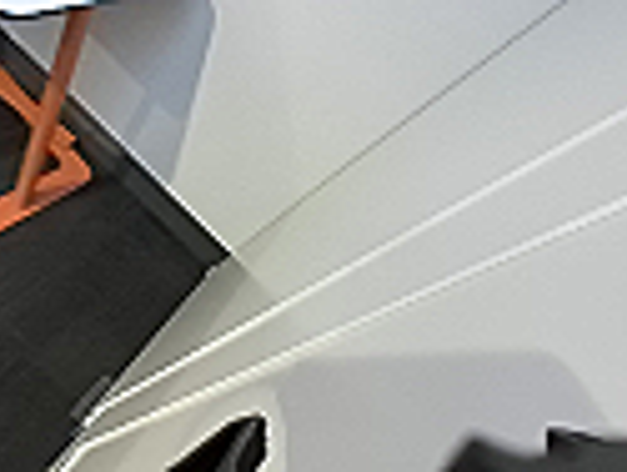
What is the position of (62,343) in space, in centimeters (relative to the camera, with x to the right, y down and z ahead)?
(-52.8, 22.8, 94.6)

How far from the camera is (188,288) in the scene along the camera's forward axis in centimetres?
121.1

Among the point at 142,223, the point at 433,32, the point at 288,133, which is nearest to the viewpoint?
the point at 433,32

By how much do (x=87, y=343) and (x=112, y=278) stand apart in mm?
175

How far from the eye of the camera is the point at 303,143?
100.9 centimetres

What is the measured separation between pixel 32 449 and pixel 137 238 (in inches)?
21.15

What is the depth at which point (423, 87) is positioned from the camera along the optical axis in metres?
0.864

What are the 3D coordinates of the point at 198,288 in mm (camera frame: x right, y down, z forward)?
(-303, 139, 1186)

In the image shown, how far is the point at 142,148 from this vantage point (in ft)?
3.842

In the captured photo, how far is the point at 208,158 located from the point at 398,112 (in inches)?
18.98

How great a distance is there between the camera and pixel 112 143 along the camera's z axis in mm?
1186

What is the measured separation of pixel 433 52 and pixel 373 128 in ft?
0.600

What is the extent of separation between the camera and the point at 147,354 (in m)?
0.960

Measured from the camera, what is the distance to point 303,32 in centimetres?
89.0

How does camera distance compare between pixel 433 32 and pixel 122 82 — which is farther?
pixel 122 82

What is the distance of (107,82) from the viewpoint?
3.627ft

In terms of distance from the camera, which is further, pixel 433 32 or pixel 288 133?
pixel 288 133

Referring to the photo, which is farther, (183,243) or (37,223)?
(183,243)

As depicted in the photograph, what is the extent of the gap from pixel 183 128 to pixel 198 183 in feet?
0.472

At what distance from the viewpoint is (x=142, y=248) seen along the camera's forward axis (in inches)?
46.75

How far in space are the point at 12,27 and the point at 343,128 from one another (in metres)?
0.874

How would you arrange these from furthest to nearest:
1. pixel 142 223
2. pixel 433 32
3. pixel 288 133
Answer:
pixel 142 223 > pixel 288 133 > pixel 433 32

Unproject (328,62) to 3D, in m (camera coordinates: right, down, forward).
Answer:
(0.030, -0.344, 0.903)
